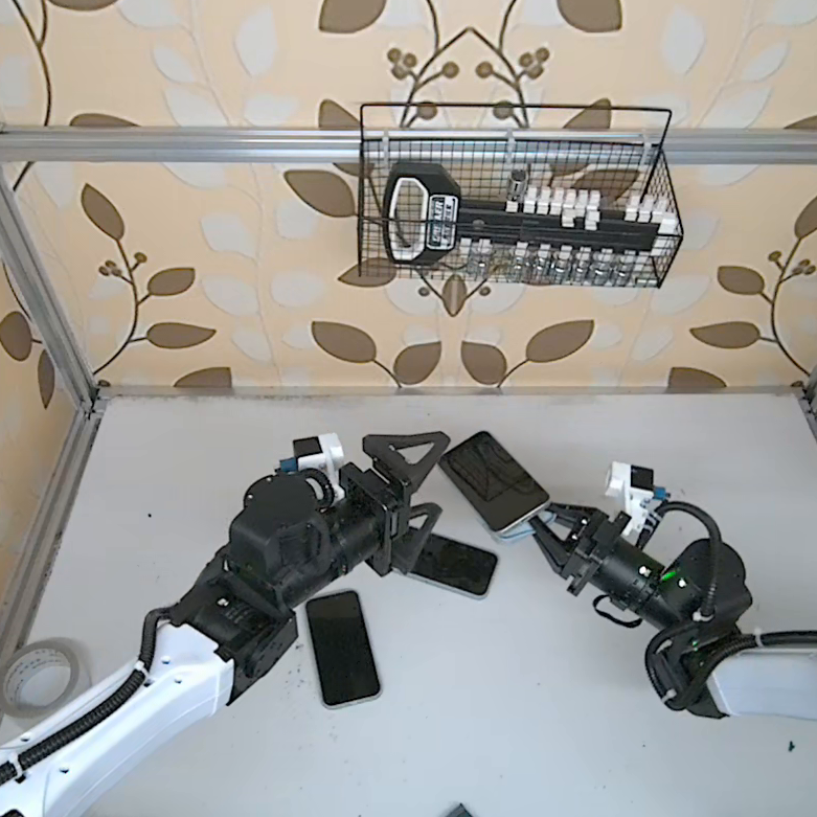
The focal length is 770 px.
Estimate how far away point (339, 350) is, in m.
1.207
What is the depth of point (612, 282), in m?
0.910
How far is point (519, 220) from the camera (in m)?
0.844
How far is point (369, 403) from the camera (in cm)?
123.9
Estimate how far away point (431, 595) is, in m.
0.998
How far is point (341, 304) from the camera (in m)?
1.133
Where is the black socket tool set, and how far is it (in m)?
(531, 233), 0.850 m
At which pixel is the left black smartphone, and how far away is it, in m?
(345, 657), 0.931 m
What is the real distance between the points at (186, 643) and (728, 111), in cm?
84.4
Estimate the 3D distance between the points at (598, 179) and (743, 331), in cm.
38.0
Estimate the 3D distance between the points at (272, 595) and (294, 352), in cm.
67.7
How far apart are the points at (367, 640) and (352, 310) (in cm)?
48.6
